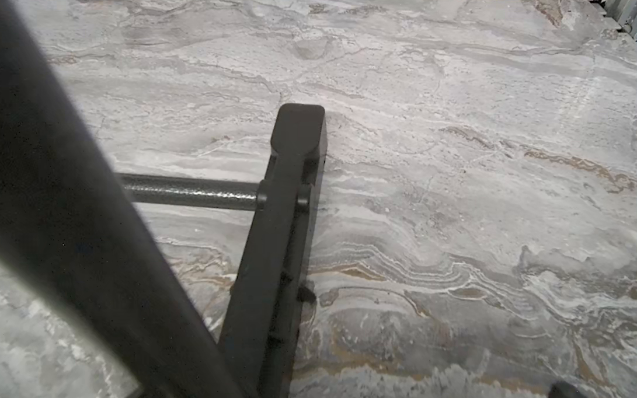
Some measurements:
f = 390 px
Operator: Please report the distance between the lens and the surface at x=591, y=58.
(1) 14.2 centimeters
(2) 29.4 centimeters
Robot: 2
Operator: Camera-to-surface at x=490, y=254 range?
(1) 19.1 centimeters
(2) 9.3 centimeters
Robot: 1
Operator: What is the depth value of the surface at x=632, y=189?
(1) 21.3 centimeters
(2) 41.4 centimeters
Robot: 1
Operator: What distance is the surface at x=225, y=34 from the camera at?
(1) 240.4 centimeters
(2) 63.2 centimeters
(3) 123.2 centimeters
(4) 32.4 centimeters
Robot: 4
Operator: Quick one: depth of the surface at x=21, y=311?
(1) 18.4 centimeters
(2) 29.1 centimeters
Robot: 1
